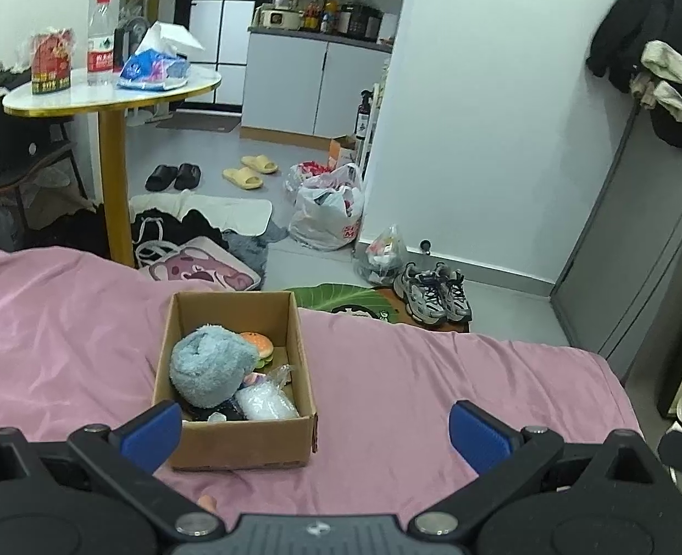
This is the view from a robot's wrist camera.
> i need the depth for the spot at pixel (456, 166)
51.7 in.
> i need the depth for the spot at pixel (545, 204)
52.9 in.
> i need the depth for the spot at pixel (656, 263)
37.7 in.
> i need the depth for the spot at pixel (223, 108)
104.7 in.
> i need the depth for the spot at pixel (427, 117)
48.6 in.
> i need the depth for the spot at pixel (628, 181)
44.3 in.
